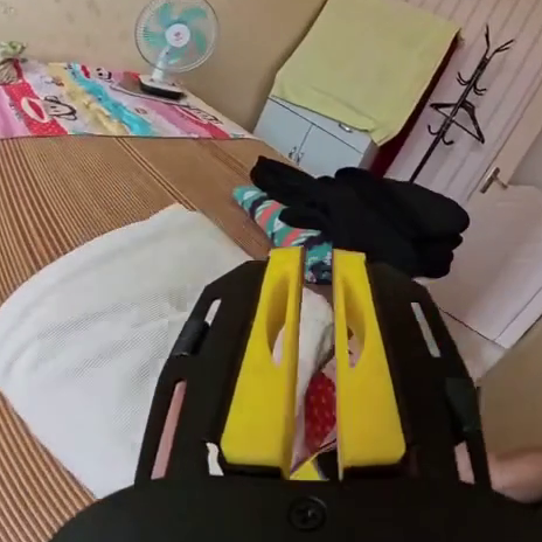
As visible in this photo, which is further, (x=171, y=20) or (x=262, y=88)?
(x=262, y=88)

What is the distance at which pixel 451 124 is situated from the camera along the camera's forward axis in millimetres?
2042

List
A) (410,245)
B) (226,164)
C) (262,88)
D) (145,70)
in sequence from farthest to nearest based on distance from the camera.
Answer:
(262,88) > (145,70) > (226,164) > (410,245)

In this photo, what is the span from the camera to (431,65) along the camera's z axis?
5.976ft

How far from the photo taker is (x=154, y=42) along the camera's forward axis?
134.4 centimetres

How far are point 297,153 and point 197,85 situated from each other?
0.877 metres

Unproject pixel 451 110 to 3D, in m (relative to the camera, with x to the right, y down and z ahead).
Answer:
(1.286, -1.179, 1.979)

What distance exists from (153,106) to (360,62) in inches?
61.70

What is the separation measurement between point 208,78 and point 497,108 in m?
2.088

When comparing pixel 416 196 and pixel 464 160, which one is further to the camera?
pixel 464 160

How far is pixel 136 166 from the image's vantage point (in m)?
0.864

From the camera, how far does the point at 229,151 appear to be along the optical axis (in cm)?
123.0

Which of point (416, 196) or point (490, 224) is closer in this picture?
point (416, 196)

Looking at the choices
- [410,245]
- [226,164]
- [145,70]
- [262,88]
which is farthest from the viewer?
[262,88]

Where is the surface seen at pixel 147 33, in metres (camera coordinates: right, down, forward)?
(-0.642, -1.125, 1.302)

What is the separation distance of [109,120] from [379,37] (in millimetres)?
1975

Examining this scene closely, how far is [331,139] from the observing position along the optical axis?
2.214 m

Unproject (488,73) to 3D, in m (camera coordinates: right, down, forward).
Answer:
(1.564, -1.476, 1.800)

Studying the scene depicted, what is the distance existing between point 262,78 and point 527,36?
210.3cm

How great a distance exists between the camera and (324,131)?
7.292 ft

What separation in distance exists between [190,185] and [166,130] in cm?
43.1

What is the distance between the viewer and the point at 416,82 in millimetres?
1903

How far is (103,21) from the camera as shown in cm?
127.6
